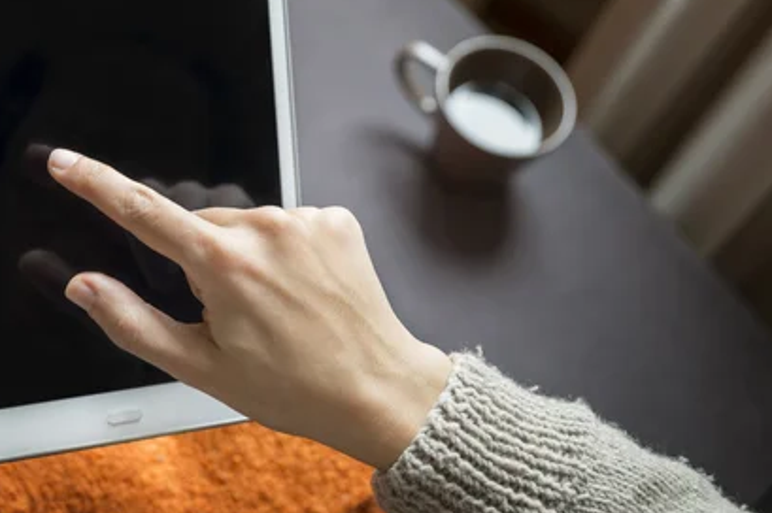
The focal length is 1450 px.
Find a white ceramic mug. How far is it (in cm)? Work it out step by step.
Pixel: (489, 104)
Edges: (397, 74), (572, 129)
Size in pixels = √((572 − 397)² + (129 − 74)²) = 183 px
Physical size ≈ 9.3 cm
Distance = focal length × physical size ÷ size in pixels = 1450 × 9.3 ÷ 183 = 73.7 cm
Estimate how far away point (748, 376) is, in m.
0.723
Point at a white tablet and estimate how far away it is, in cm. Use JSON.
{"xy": [82, 68], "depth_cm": 59.9}
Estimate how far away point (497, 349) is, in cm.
69.1
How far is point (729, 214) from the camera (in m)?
0.869
